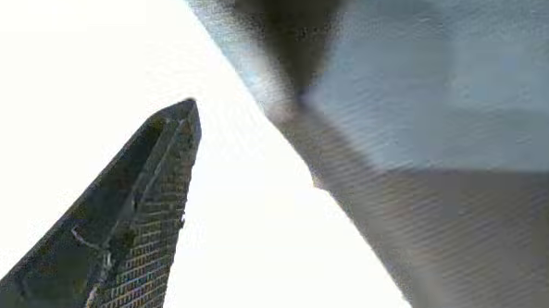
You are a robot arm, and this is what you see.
Estimate depth: the spot at (300,209). I need it in cm.
=> 23.3 centimeters
From where the camera is, is the spot at (189,300) the more distant one compared to the spot at (117,15)?
=> Yes
depth of the spot at (330,258)
I need it in cm.
=> 24.1 centimeters
The spot at (117,15) from the spot at (330,258), distance in cm?
=> 12.4 centimeters
Estimate the distance from the camera to the spot at (198,304). I need it in cm.
=> 26.0 centimeters
